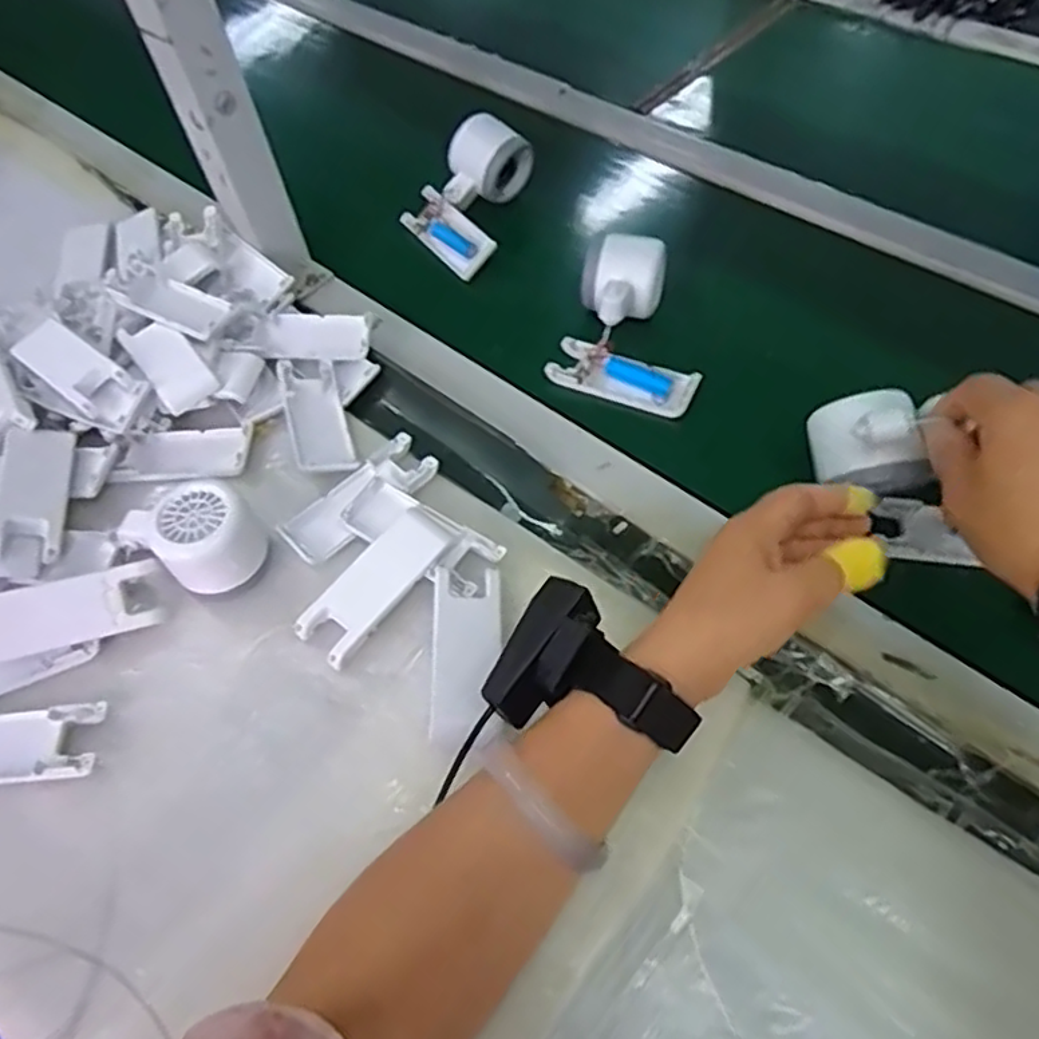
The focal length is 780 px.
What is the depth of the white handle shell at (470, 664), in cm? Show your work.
Edges: (467, 557), (463, 739)
True size ≈ 10.1 cm
Size in the image = sqrt((467 - 463)^2 + (739 - 557)^2) = 182 px
Distance = focal length * true size / size in the image = 780 * 10.1 / 182 = 43.3 cm
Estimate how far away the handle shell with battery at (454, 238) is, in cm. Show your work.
Edges: (405, 212), (476, 274)
True size ≈ 7.9 cm
Size in the image = sqrt((476 - 405)^2 + (274 - 212)^2) = 94 px
Distance = focal length * true size / size in the image = 780 * 7.9 / 94 = 65.6 cm
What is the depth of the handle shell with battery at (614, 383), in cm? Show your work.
Edges: (546, 364), (690, 404)
True size ≈ 10.8 cm
Size in the image = sqrt((690 - 546)^2 + (404 - 364)^2) = 149 px
Distance = focal length * true size / size in the image = 780 * 10.8 / 149 = 56.5 cm
